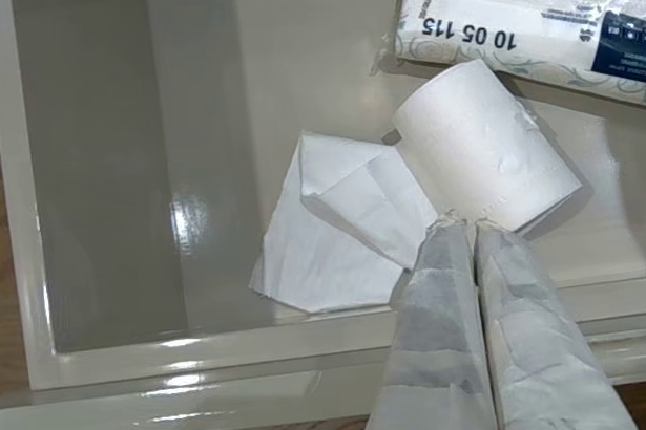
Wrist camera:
I need the width of the paper roll located at x=494, y=174.
[a] 11.1 centimeters [b] 7.8 centimeters
b
Can you tell how far the paper roll located at x=494, y=174 is from the camera?
[a] 39.2 centimeters [b] 21.1 centimeters
a
